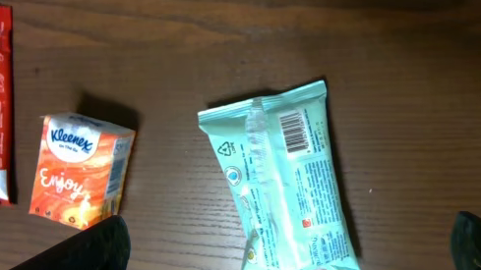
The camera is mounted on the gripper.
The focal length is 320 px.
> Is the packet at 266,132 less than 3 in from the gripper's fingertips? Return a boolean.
false
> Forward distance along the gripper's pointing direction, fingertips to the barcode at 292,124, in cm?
11.1 cm
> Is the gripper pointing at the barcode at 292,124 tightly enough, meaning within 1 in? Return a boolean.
true
